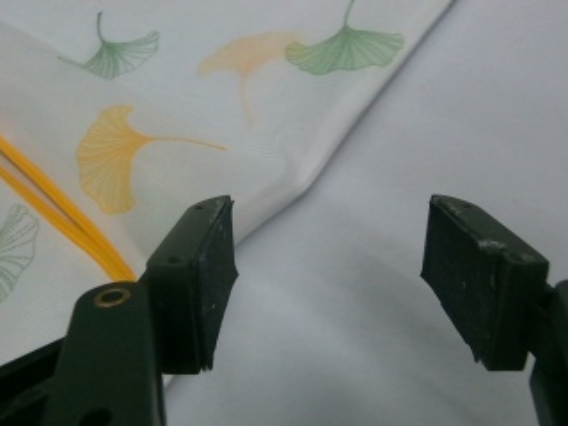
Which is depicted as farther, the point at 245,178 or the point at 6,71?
the point at 6,71

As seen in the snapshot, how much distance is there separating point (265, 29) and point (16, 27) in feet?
0.546

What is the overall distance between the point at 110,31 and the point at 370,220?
0.627 feet

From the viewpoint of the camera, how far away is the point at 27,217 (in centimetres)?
18.2

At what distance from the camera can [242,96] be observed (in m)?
0.185

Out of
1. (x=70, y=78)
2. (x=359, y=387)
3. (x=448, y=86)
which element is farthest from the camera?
(x=70, y=78)

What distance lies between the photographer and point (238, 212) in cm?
15.9

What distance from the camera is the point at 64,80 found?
218 millimetres

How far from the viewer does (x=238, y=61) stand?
0.196m

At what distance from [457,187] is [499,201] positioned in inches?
0.62

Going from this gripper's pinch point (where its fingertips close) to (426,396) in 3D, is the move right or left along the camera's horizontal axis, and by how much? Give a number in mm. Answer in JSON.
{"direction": "right", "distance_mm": 28}

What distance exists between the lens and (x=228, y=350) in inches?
5.39

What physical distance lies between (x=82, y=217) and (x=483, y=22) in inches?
7.95

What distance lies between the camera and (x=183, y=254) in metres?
0.074

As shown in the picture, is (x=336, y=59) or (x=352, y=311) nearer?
(x=352, y=311)

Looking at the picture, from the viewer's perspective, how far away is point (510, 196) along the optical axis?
0.445ft

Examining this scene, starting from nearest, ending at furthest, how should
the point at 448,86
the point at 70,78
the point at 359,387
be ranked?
the point at 359,387
the point at 448,86
the point at 70,78

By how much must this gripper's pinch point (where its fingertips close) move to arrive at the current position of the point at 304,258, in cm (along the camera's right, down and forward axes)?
(-0.8, 1.1, 3.4)

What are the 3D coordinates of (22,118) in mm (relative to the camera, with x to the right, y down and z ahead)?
(-138, -50, 212)

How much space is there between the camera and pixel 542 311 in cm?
6.8

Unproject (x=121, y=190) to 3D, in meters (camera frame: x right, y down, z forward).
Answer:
(-0.072, -0.010, 0.177)

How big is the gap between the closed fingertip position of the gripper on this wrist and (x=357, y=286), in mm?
33

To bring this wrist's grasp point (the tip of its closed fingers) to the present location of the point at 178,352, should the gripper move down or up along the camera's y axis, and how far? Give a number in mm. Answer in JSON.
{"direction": "down", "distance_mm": 20}

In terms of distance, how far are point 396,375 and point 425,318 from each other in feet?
0.068

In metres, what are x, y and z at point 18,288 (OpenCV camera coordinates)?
(-0.110, 0.031, 0.166)

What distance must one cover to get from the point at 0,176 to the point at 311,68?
160 mm
